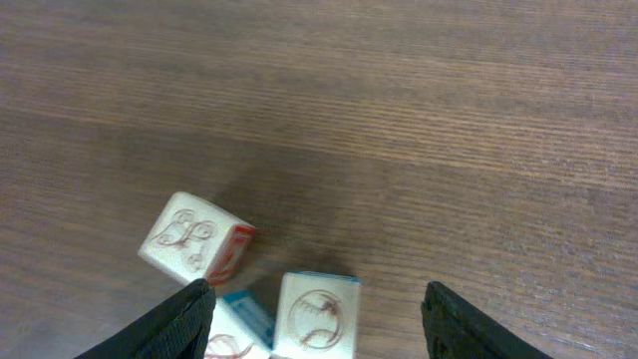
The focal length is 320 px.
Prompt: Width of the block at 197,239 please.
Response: About 40 mm across.

